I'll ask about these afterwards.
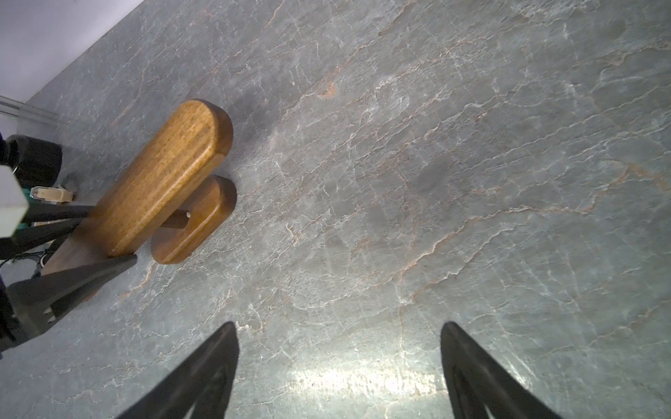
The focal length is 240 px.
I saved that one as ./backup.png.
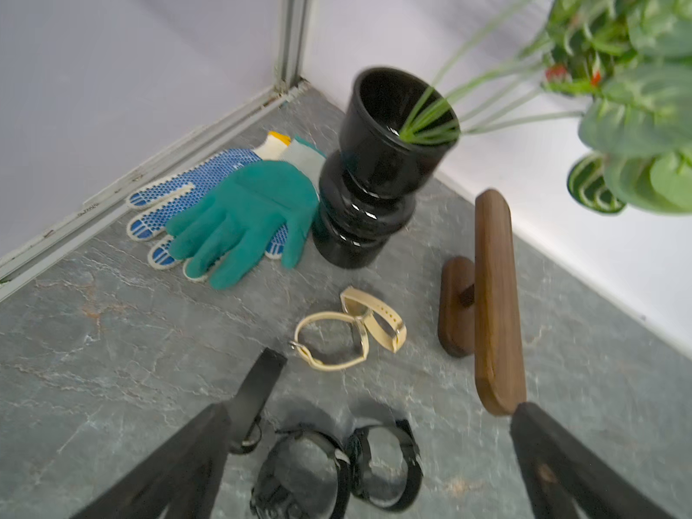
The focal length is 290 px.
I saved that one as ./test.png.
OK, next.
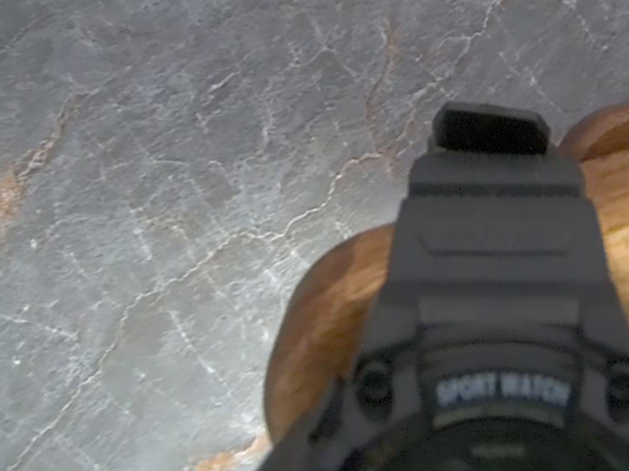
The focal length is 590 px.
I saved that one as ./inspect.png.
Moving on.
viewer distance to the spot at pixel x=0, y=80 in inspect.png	20 cm
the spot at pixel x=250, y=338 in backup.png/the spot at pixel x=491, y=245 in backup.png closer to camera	the spot at pixel x=491, y=245 in backup.png
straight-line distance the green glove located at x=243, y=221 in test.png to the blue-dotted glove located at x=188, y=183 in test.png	8 cm
